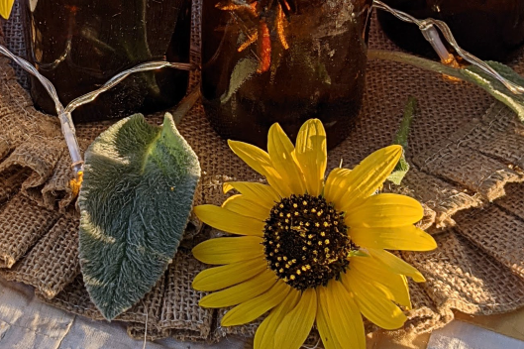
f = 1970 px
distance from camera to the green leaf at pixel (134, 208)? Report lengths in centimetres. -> 70.3
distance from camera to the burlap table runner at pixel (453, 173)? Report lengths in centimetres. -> 72.0
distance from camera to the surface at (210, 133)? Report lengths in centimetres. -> 76.1
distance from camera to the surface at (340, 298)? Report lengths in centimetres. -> 66.3
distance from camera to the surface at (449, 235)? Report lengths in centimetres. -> 71.1
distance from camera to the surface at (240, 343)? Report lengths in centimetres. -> 68.2
